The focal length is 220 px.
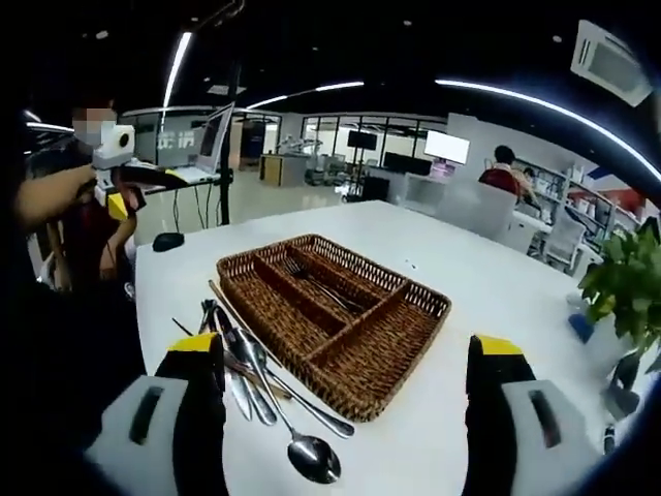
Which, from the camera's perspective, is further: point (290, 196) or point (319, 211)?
point (290, 196)

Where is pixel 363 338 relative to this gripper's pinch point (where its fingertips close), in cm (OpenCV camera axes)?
(1.9, 8.7, 17.1)

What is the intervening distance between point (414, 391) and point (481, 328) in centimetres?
21.3

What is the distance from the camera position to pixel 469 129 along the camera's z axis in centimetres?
396.8

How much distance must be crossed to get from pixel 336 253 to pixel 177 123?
6504 millimetres

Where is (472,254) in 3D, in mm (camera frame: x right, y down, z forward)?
(463, 46, 680)

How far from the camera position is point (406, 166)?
4.703 metres

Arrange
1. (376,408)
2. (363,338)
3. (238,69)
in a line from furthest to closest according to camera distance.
(238,69) → (363,338) → (376,408)

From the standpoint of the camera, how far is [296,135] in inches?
227.57

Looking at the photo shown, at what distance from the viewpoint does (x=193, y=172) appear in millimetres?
662

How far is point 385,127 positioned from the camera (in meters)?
5.056

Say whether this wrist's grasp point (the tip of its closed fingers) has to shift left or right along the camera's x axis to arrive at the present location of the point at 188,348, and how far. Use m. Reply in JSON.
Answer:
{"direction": "left", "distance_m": 0.083}

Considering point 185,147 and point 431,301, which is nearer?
point 431,301

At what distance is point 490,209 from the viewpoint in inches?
36.90

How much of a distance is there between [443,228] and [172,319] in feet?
3.304

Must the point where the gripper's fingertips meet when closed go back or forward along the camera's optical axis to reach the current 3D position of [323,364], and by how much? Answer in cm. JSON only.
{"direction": "forward", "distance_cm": 11.4}

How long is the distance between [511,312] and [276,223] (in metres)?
0.734

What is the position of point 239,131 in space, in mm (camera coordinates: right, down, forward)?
(-2919, -3104, 5095)

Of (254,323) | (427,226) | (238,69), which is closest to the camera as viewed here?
(254,323)

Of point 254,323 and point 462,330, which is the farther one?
point 462,330

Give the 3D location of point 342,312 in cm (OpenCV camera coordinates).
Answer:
(0.0, 11.7, 34.7)

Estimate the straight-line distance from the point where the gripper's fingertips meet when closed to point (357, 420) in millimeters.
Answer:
146

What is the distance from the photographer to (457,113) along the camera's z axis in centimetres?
404.2

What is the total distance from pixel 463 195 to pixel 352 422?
1180 millimetres

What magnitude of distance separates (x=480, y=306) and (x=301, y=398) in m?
0.411

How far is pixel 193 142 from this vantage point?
4.563 metres

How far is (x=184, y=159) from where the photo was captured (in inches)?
177.30
